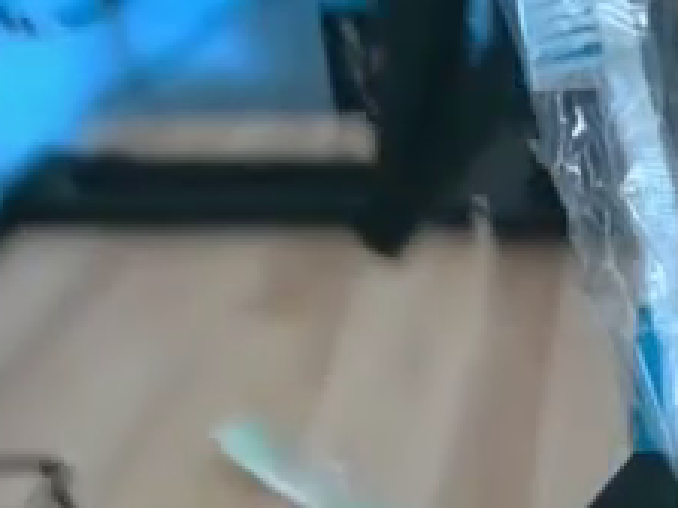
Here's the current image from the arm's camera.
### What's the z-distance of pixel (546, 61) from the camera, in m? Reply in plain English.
Seen from the camera, pixel (546, 61) lies at a depth of 0.132 m.

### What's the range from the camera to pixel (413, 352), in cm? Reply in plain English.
Pixel (413, 352) sits 50.3 cm from the camera.

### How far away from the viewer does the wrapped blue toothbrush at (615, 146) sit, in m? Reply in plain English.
From where the picture was taken, the wrapped blue toothbrush at (615, 146) is about 0.124 m away.

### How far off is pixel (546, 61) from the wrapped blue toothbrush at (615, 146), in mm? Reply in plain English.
The distance of the wrapped blue toothbrush at (615, 146) from pixel (546, 61) is about 16 mm.

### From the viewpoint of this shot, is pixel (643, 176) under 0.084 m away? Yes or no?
No

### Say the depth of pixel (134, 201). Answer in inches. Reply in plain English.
Pixel (134, 201) is at a depth of 26.9 in.

